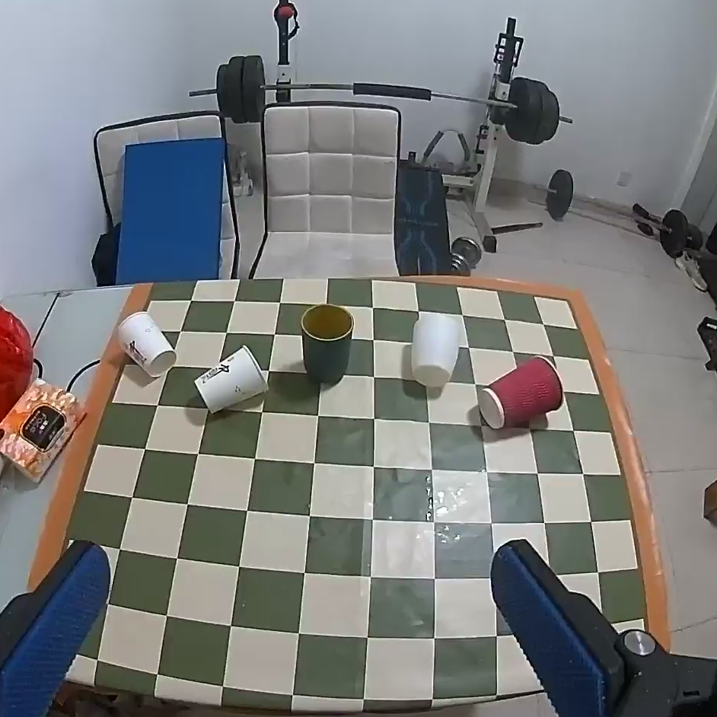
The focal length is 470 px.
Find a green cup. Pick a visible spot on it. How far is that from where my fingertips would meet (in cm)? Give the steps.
Where the fingertips would meet: pixel (298, 530), depth: about 13.1 cm
Green cup: pixel (327, 343), depth: about 63.3 cm
Forward = object depth - fingertip depth = 63.3 - 13.1 = 50.2 cm
Right of the fingertips: about 3.9 cm
Down from the fingertips: about -12.2 cm
Total distance = sqrt(forward^2 + right^2 + down^2) = sqrt(50.2^2 + 3.9^2 + (-12.2)^2) = 51.8 cm
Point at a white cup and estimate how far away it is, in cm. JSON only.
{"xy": [432, 348], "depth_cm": 67.0}
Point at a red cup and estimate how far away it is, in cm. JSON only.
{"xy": [521, 393], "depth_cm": 62.5}
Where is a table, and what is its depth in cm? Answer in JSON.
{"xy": [632, 471], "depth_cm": 60.8}
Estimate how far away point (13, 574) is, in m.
0.550
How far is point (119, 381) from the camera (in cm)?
73.3
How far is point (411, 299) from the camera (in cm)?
82.0
